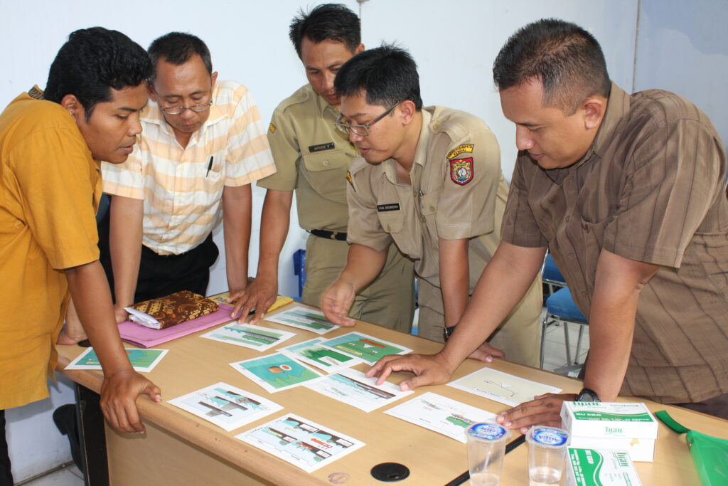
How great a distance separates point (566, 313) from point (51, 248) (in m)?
2.66

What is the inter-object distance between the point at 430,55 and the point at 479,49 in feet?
2.09

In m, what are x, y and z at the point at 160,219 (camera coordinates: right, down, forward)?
(-0.76, -0.09, 2.38)

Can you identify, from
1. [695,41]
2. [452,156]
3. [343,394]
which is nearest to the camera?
[343,394]

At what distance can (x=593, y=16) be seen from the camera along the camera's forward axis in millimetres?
6055

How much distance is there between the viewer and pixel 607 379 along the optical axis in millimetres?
1348

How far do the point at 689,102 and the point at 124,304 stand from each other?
1.78 m

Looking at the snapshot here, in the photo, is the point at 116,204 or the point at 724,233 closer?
the point at 724,233

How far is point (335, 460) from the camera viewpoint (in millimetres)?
1257

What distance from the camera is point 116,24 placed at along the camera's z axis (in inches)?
110

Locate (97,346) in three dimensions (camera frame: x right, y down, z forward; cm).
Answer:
(-67, 26, 160)

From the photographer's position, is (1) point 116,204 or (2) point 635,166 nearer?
(2) point 635,166

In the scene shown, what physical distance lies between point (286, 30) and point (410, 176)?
184 cm

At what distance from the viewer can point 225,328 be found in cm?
207

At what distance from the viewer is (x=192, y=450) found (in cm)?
178

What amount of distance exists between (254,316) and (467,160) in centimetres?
87

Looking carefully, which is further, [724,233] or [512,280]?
[512,280]

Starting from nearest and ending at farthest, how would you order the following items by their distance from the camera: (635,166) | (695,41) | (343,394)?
(635,166), (343,394), (695,41)

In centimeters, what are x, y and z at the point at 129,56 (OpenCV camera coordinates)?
(-58, -46, 156)

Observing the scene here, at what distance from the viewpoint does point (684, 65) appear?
662 cm

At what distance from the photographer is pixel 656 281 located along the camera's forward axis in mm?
1418

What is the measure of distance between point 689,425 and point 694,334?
200mm

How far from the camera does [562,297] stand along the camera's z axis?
346cm
